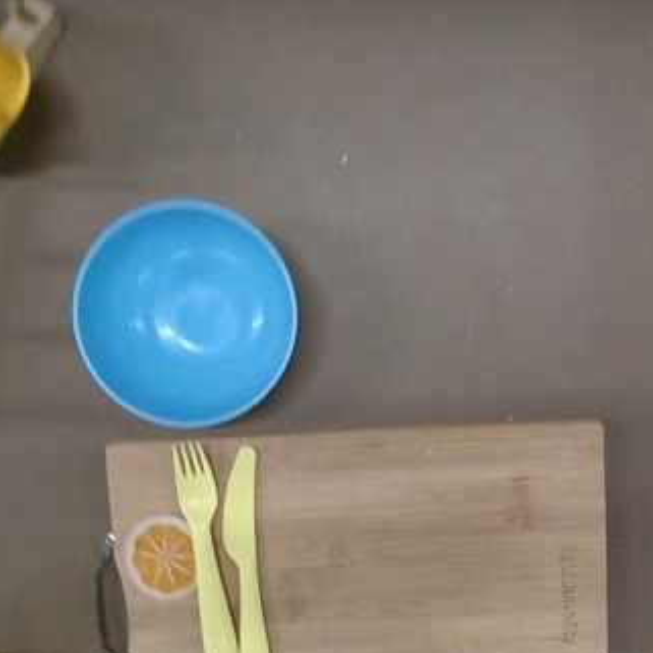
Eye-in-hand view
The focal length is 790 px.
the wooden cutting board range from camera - 52.8cm
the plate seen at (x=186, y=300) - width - 13.2cm
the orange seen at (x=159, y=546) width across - 4.4cm
